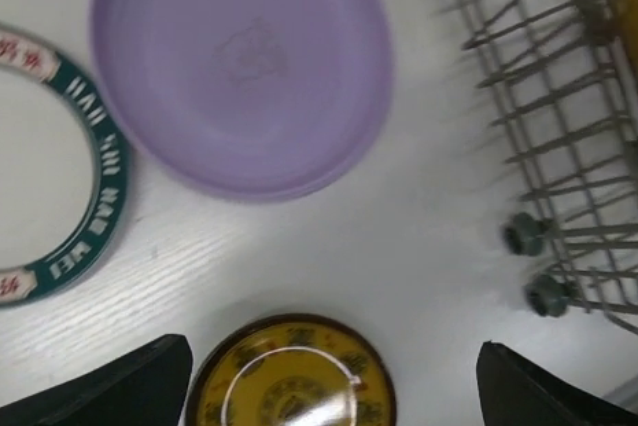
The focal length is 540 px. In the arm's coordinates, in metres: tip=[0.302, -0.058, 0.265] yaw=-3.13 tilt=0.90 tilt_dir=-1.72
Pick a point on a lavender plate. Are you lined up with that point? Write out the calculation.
Lavender plate: at (246, 66)
Where the gripper would land if lowered straight down: (274, 311)
Offset right in the image: about -0.023 m
Offset up in the image: about 0.172 m
Image right, in the arm's axes = (cos(yaw), sin(yaw)) = (cos(-3.13), sin(-3.13)) = (-1.000, -0.012)
Image up, in the arm's axes = (-sin(yaw), cos(yaw)) = (0.012, -1.000)
Move = offset right * image right + offset up * image up = -0.023 * (-1.000, -0.012) + 0.172 * (0.012, -1.000) = (0.025, -0.172) m
Target = tip + move = (0.302, -0.058) + (0.025, -0.172) = (0.327, -0.230) m
Length of the move = sqrt(0.025^2 + (-0.172)^2) = 0.174 m
Lined up (within 0.02 m)? 0.174 >= 0.02, so no
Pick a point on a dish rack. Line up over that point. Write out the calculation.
Dish rack: at (618, 217)
Where the gripper would land if lowered straight down: (274, 311)
Offset right in the image: about 0.284 m
Offset up in the image: about 0.080 m
Image right, in the arm's axes = (cos(yaw), sin(yaw)) = (cos(-3.13), sin(-3.13)) = (-1.000, -0.012)
Image up, in the arm's axes = (-sin(yaw), cos(yaw)) = (0.012, -1.000)
Move = offset right * image right + offset up * image up = 0.284 * (-1.000, -0.012) + 0.080 * (0.012, -1.000) = (-0.283, -0.083) m
Target = tip + move = (0.302, -0.058) + (-0.283, -0.083) = (0.019, -0.141) m
Length of the move = sqrt((-0.283)^2 + (-0.083)^2) = 0.295 m
Lined up already (within 0.02 m)? 0.295 >= 0.02, so no
